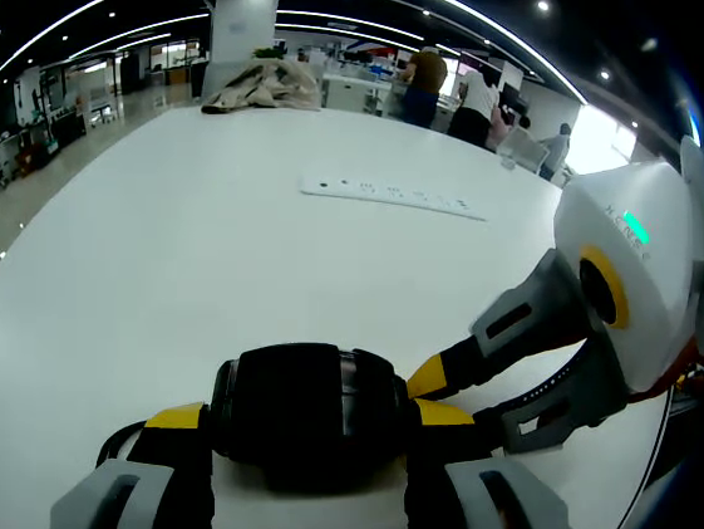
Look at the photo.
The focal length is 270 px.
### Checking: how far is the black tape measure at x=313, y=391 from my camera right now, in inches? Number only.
2.9

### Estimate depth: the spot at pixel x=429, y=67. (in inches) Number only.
82.5

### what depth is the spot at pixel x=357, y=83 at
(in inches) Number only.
101.8

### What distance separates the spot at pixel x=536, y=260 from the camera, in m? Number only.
0.357

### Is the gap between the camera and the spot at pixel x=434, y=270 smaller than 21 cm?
no

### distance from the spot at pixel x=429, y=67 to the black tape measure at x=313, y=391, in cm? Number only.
301.0

